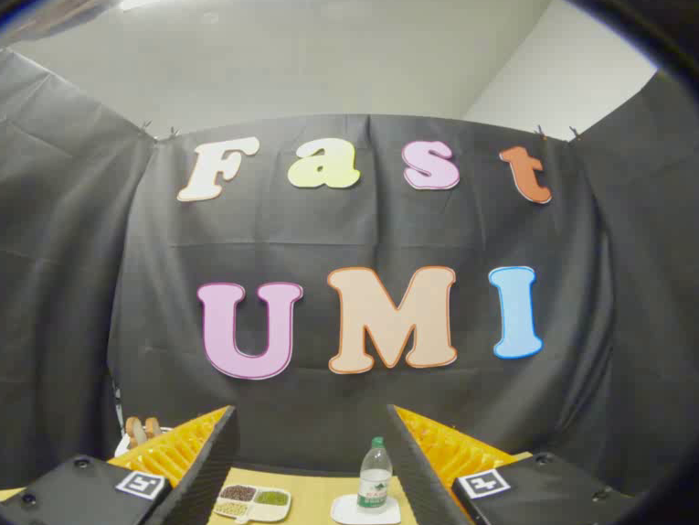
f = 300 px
Does the white divided dish located at (251, 505) lie farther from the camera than the spot at pixel (221, 385)?
Nope
From the camera, how far is the spot at pixel (417, 319)?
~30.7 inches
What's the camera depth reading for the spot at pixel (339, 508)?
~16.5 inches
Can you estimate how far the spot at pixel (455, 388) is from the white divided dish located at (251, 505)?
~24.1 inches
Depth to the spot at pixel (455, 388), please.
~28.0 inches
Distance of the spot at pixel (222, 394) from the lens?
~27.9 inches
Give me the depth of the spot at pixel (515, 356).
~29.1 inches
Can you tell how far the spot at pixel (100, 141) is from the camera?
~30.1 inches
